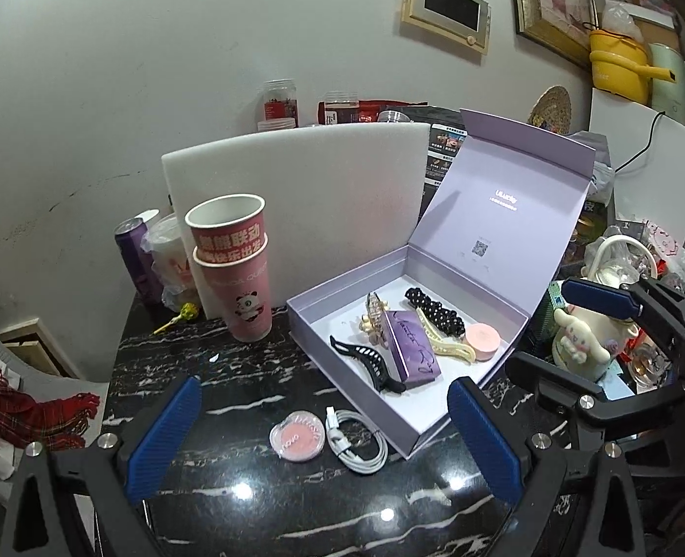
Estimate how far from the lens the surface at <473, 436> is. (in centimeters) 8.6
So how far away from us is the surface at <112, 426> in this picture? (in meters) 0.254
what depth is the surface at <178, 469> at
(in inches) 9.0
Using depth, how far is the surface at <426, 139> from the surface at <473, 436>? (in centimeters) 38.3
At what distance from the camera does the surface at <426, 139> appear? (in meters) 0.372
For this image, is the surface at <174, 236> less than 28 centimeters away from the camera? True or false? False
